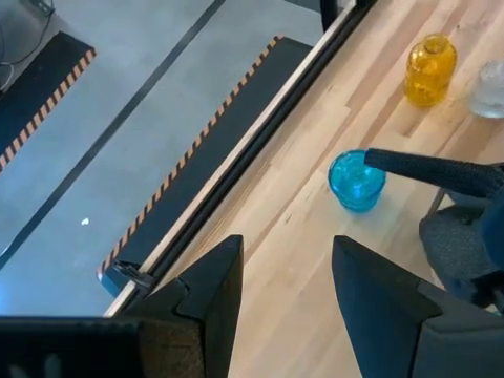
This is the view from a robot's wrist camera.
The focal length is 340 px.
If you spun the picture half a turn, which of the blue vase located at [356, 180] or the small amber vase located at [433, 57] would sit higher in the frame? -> the blue vase
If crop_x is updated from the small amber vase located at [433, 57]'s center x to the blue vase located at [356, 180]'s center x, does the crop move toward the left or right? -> left
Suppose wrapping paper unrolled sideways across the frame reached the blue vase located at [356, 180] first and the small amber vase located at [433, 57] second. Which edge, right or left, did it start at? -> left
